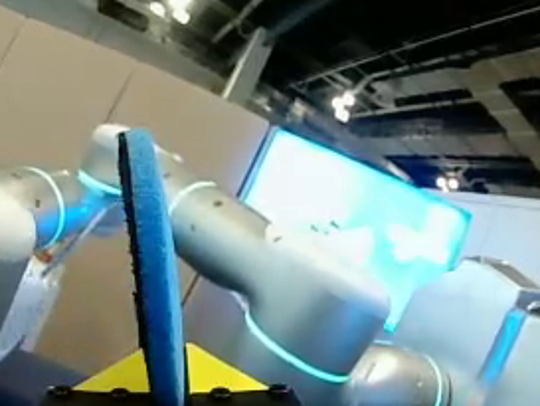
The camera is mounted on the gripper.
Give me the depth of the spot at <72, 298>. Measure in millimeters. 1973 mm
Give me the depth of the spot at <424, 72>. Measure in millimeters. 6284 mm
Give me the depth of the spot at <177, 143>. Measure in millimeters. 2150 mm
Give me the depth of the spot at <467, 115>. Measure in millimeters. 6768 mm
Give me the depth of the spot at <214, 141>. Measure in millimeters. 2192 mm
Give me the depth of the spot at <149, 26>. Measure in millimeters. 6963 mm
